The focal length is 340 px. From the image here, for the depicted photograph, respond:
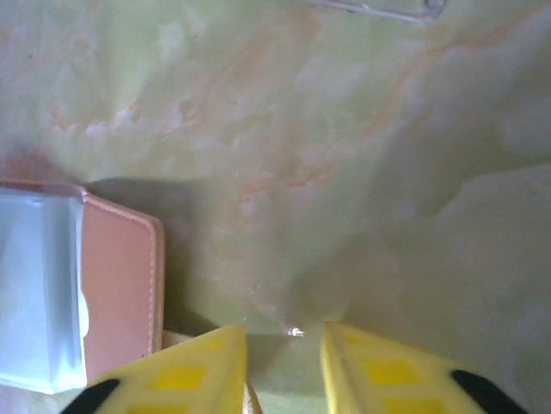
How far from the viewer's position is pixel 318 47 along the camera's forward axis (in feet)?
0.290

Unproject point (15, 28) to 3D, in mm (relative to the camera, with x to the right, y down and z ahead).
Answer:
(-144, -98, 183)

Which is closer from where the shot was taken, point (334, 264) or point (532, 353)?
point (532, 353)

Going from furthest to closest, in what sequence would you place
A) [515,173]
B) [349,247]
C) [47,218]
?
[47,218]
[349,247]
[515,173]

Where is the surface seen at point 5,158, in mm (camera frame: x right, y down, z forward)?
(-169, -31, 206)

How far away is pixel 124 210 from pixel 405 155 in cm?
9.7

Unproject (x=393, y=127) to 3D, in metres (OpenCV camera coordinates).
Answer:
(0.028, -0.019, 0.080)

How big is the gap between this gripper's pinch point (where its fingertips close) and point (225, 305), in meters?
0.030

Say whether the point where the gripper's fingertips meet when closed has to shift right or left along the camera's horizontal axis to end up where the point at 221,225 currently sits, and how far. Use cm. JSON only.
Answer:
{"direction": "left", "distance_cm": 2.1}

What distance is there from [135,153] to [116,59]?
0.040 metres

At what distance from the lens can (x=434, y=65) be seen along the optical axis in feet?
0.243

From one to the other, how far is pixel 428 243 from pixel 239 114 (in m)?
0.066

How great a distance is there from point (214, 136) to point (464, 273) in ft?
0.269

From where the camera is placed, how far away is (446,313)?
0.254 feet

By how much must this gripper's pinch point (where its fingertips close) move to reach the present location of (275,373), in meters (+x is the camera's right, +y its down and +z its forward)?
(-0.002, 0.016, 0.013)

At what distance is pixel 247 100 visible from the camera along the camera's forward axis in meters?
0.102

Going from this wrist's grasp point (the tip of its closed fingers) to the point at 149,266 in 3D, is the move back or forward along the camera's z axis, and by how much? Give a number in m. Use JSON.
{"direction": "forward", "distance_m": 0.021}

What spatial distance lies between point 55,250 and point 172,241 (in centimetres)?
6.2

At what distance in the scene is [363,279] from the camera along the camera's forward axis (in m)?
0.088

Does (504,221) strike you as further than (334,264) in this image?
No

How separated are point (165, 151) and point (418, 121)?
3.48 inches

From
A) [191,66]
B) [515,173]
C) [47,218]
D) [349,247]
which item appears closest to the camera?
[515,173]

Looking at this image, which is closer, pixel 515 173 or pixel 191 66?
pixel 515 173

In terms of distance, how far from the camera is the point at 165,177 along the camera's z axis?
4.97 inches

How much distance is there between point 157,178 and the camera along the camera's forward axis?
12.8 cm

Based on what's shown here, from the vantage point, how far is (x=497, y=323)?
7.2cm

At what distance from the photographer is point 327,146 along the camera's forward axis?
0.090 m
